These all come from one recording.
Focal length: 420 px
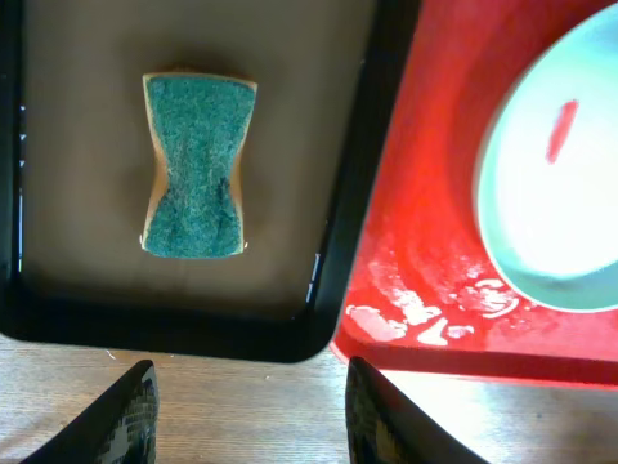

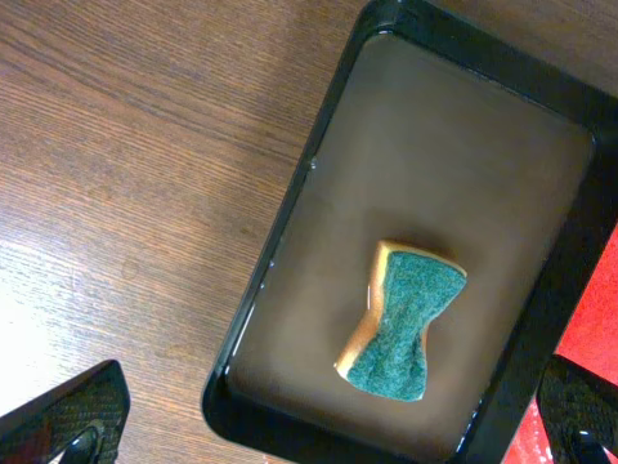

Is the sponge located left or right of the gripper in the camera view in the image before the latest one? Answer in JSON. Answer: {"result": "left"}
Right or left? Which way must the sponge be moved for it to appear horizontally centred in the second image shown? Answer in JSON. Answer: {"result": "left"}
